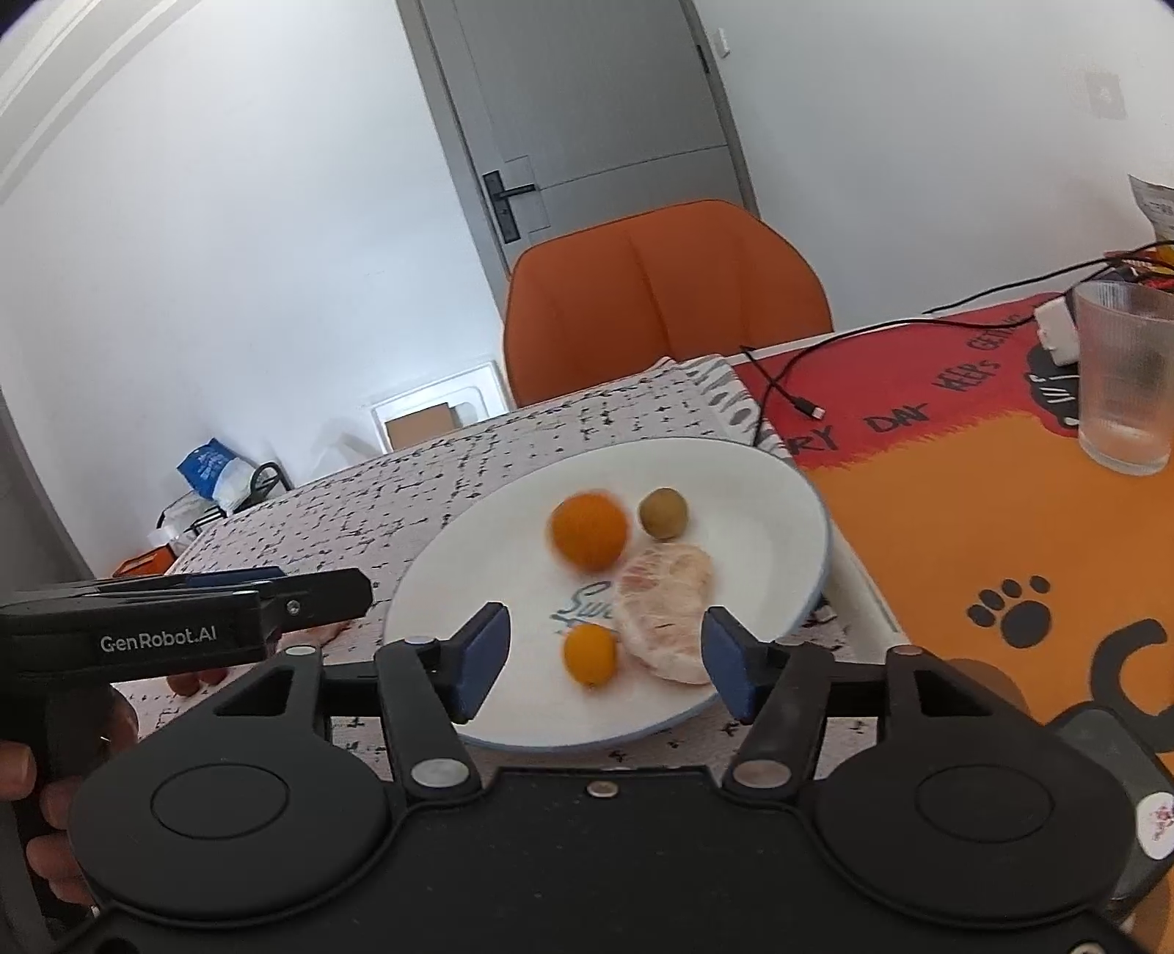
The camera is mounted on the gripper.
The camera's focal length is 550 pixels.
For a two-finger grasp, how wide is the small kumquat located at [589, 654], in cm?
About 2.3cm, judging by the image.
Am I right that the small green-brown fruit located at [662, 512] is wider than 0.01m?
yes
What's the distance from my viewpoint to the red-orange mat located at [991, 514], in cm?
23.6cm or so.
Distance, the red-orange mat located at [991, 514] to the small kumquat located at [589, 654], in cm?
21.8cm or so.
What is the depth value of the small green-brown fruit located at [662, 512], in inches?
Approximately 10.9in.
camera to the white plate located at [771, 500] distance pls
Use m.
0.251m from the camera.
